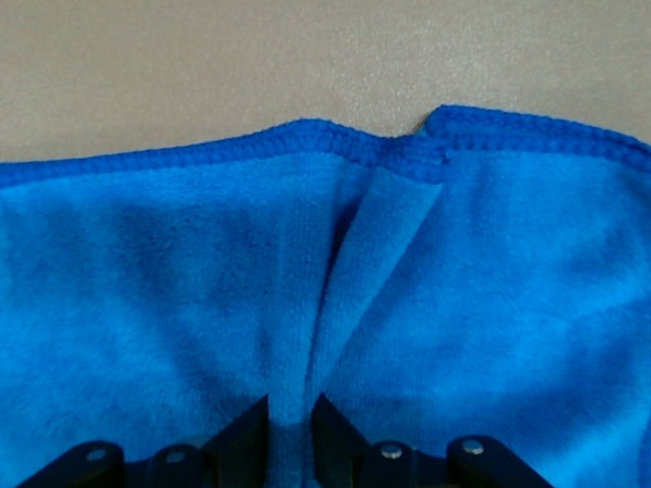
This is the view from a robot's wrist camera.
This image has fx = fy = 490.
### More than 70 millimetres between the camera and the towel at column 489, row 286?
yes

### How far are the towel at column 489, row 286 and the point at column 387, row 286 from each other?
approx. 31 millimetres

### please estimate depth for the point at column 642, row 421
approx. 151 millimetres

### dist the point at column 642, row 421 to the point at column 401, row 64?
approx. 134 millimetres

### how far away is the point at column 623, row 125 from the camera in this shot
approx. 150 millimetres

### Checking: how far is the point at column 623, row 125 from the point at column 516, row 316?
approx. 69 millimetres

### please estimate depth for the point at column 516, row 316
approx. 147 millimetres

